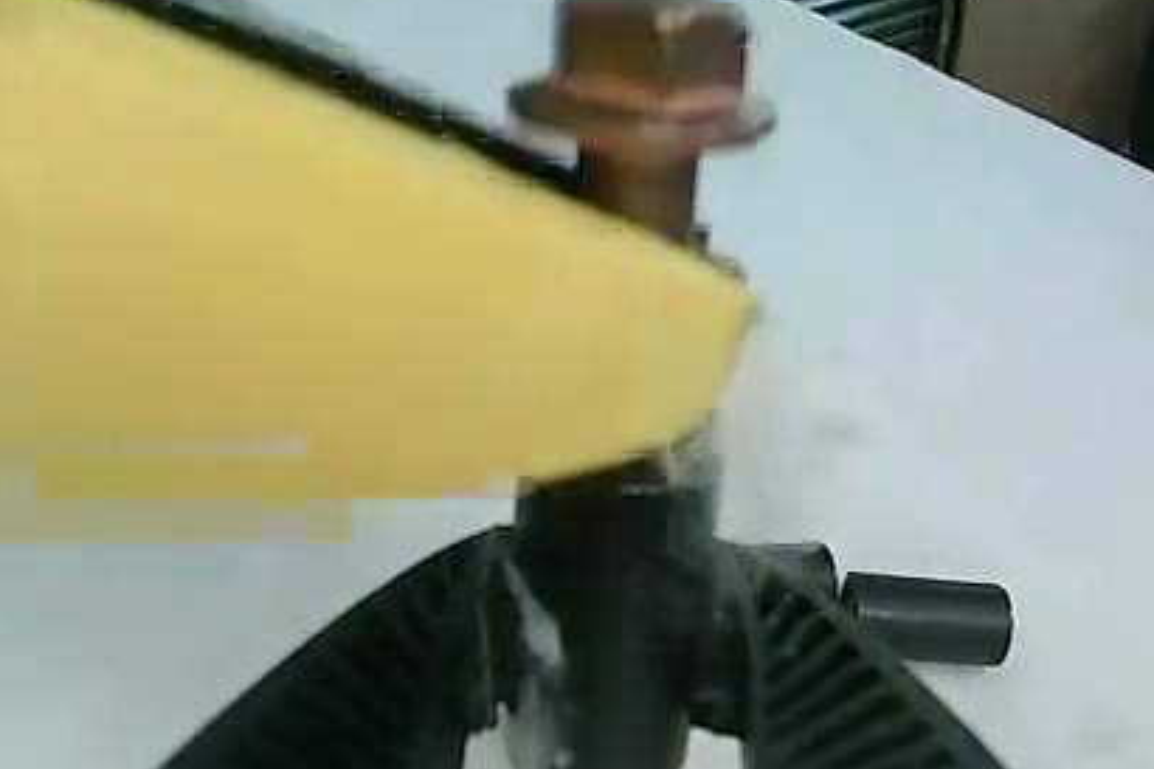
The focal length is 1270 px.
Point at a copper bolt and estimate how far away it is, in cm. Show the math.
Location: (643, 83)
Opposite edges: (555, 50), (740, 146)
Size in the image = sqrt((740 - 555)**2 + (146 - 50)**2) = 208 px
True size ~ 1.6 cm
Depth = focal length * true size / size in the image = 1270 * 1.6 / 208 = 9.8 cm
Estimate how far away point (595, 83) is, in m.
0.097
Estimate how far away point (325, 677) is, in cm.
10.5
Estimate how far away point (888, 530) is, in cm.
31.7
